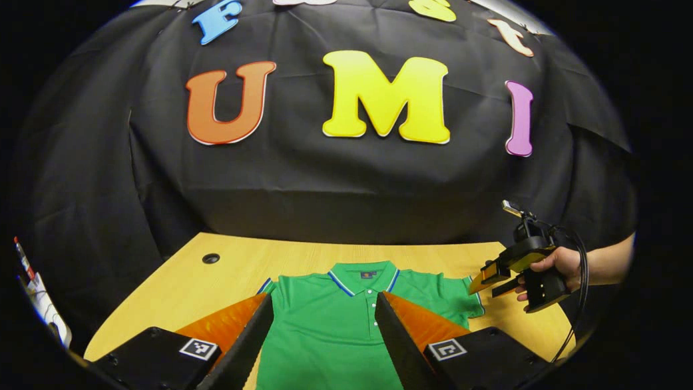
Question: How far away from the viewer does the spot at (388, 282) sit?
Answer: 42.8 centimeters.

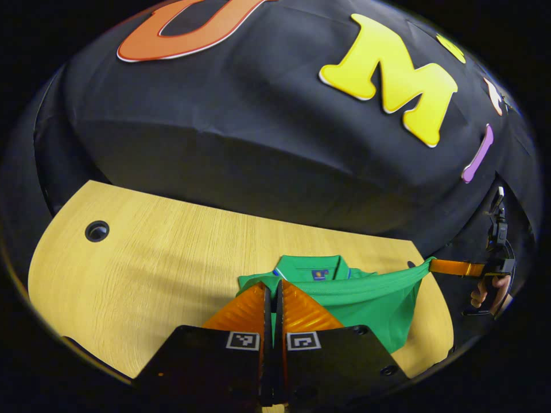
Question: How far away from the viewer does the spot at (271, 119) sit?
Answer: 26.9 centimeters.

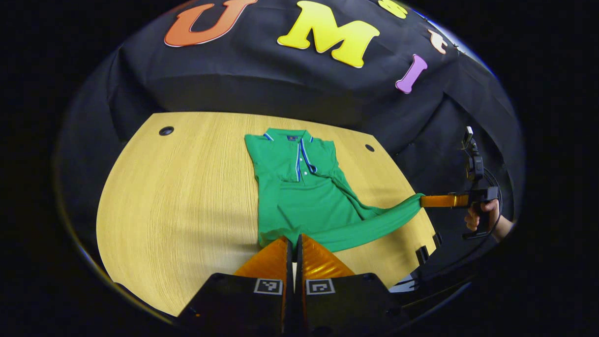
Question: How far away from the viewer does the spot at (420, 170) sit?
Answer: 84.0 centimeters.

